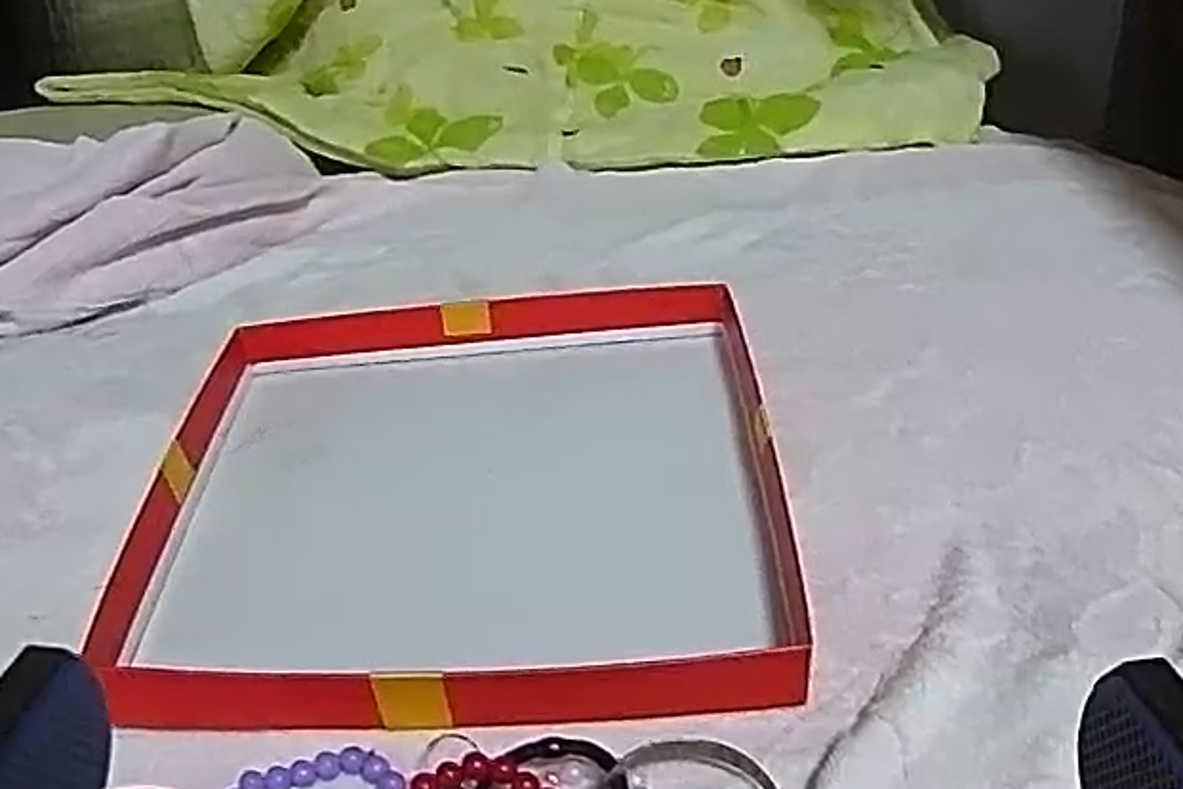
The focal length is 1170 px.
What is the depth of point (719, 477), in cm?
51.0
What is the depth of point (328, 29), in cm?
108.4
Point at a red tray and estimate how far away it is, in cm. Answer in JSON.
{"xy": [454, 700], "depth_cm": 38.6}
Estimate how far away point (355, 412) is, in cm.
57.9
